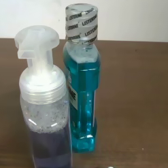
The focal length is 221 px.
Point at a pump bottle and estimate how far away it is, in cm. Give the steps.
Pixel: (43, 124)
Edges: (22, 110), (69, 103)
Size in the image = √((69 − 22)² + (110 − 103)²) = 48 px
Actual size ≈ 4.2 cm
Distance from the camera = focal length × actual size ÷ size in the image = 221 × 4.2 ÷ 48 = 19.3 cm
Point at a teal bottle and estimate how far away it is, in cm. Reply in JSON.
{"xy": [83, 91], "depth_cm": 22.7}
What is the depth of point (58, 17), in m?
0.569
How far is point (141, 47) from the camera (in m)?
0.570
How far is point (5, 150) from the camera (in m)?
0.287
